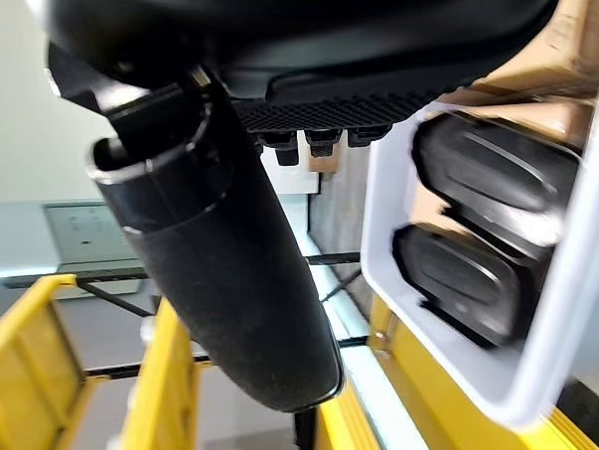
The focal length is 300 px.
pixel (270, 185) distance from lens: 7.5 centimeters.
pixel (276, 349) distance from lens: 7.7 centimeters.
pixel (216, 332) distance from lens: 7.3 centimeters.
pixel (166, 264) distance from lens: 6.5 centimeters.
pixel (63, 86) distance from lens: 5.4 centimeters.
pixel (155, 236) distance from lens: 6.2 centimeters.
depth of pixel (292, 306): 7.8 centimeters.
